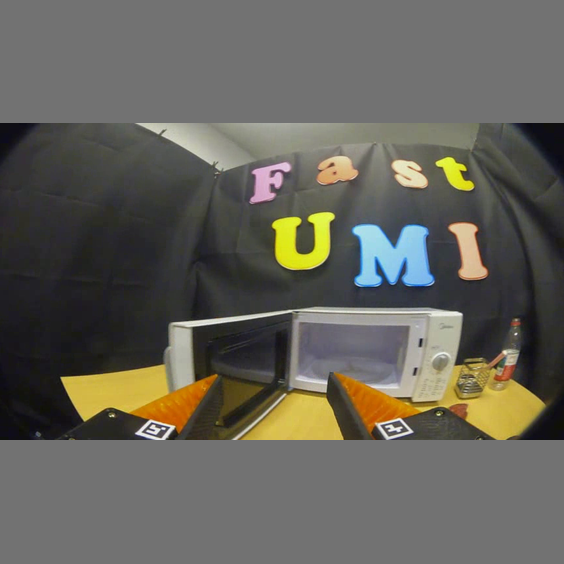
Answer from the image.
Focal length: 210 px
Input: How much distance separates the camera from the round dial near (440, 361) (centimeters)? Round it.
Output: 31 cm
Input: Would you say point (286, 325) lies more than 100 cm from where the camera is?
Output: nope
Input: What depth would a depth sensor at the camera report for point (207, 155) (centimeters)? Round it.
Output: 189 cm
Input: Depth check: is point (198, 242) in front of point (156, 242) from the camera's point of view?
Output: nope
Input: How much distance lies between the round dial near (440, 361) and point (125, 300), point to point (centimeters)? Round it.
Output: 114 cm
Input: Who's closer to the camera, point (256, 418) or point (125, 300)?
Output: point (256, 418)
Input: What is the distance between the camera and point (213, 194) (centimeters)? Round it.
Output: 128 cm
